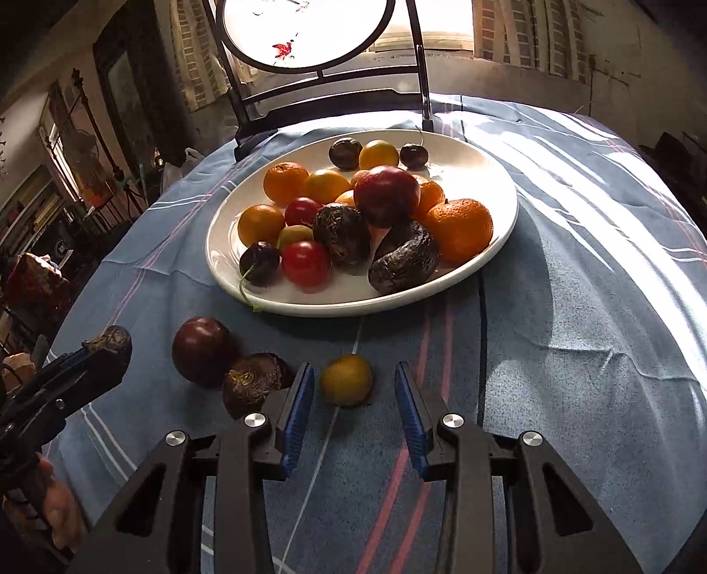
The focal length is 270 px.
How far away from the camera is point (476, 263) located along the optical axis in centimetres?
12.7

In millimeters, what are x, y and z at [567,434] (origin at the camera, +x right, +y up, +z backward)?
(103, -65, -90)

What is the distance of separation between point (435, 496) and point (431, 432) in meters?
0.05

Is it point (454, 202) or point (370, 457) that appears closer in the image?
point (370, 457)

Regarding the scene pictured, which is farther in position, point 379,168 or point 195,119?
point 195,119

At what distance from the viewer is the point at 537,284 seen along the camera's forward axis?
0.476ft

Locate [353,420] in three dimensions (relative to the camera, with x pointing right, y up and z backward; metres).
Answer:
(-0.001, -0.059, -0.125)

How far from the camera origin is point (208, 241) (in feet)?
0.63

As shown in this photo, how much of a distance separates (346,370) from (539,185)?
271 mm

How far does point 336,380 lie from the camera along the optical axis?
121 millimetres

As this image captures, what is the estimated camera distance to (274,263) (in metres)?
0.17

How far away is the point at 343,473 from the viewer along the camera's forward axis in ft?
0.36

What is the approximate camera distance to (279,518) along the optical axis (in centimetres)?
9.6

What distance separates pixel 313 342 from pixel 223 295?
0.306 feet

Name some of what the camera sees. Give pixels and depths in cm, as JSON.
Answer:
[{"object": "dark red plum", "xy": [201, 349], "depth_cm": 13.1}, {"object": "plate", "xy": [499, 177], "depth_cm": 17.7}, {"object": "blue cloth", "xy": [575, 309], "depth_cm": 12.3}, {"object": "small yellow fruit", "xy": [347, 380], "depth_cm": 12.0}]

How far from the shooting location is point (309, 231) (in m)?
0.18

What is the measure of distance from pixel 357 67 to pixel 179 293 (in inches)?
43.72

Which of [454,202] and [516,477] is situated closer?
[516,477]
